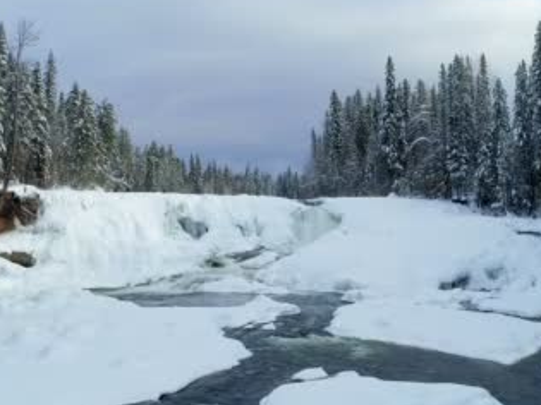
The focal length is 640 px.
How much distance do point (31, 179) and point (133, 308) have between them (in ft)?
127

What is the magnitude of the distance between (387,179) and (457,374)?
48.6 metres

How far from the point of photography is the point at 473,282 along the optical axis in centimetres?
3191

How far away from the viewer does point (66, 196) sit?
3865cm

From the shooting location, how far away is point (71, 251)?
35409mm

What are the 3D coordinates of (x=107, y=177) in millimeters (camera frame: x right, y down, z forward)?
(-15660, -2432, 64366)

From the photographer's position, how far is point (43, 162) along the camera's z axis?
5508 cm

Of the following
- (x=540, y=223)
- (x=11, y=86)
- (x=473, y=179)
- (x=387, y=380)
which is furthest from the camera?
(x=473, y=179)

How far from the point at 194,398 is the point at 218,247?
94.2 feet

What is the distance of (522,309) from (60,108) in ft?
198

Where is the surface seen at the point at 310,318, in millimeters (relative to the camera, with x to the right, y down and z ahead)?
(1506, 4338, 23991)

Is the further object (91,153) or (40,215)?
(91,153)

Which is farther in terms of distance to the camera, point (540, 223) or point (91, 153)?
point (91, 153)

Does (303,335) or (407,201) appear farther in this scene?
(407,201)

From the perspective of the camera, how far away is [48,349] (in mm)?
16584

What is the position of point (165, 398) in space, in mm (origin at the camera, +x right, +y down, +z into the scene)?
(-2178, 4152, 13886)

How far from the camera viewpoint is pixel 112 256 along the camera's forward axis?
36.9m

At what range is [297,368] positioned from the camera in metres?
16.3

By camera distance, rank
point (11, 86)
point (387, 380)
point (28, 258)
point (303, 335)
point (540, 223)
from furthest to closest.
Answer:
point (11, 86) → point (540, 223) → point (28, 258) → point (303, 335) → point (387, 380)

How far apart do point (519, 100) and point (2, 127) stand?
128 ft

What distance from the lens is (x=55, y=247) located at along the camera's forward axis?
35.0 metres

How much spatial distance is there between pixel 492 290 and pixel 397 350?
14148 millimetres

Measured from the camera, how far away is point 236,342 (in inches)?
744
